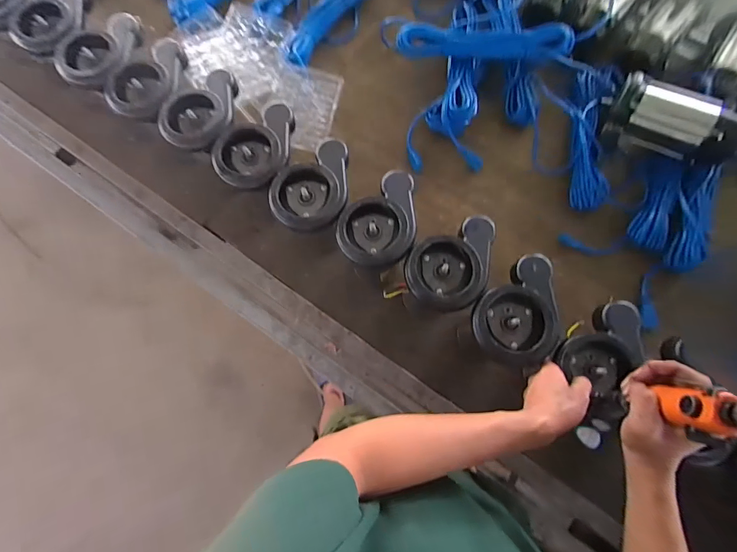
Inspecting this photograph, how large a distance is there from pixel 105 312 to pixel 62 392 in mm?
385

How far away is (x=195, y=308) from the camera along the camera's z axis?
1551mm

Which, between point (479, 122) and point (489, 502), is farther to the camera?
point (479, 122)

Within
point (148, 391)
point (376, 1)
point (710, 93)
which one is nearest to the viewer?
point (710, 93)

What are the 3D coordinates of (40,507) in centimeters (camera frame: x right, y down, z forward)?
(-127.7, 90.2, 147.7)

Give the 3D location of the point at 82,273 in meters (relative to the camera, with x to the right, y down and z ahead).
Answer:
(-1.192, -0.011, 1.584)

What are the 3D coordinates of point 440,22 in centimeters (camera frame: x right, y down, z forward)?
(18.0, -63.4, 94.6)

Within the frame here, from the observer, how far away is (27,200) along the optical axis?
1.62 meters

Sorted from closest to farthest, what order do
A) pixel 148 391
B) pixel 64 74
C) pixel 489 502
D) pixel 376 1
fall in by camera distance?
pixel 489 502 < pixel 64 74 < pixel 376 1 < pixel 148 391

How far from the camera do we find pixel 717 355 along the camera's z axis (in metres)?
0.97

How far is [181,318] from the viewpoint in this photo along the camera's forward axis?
4.993ft

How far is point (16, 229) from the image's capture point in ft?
5.33

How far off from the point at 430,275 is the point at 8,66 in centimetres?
128.5

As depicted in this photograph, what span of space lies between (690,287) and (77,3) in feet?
4.84

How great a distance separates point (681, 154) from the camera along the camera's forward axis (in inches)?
31.19

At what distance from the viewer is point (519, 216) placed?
798 mm

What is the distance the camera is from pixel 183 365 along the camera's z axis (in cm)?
150.1

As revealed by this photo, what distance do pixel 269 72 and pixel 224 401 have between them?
1.22 meters

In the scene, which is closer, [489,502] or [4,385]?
[489,502]

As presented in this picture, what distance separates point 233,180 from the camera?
2.087 ft

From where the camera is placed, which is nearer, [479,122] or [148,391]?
[479,122]

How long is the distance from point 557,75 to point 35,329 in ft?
6.88

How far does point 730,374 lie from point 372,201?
1.06m
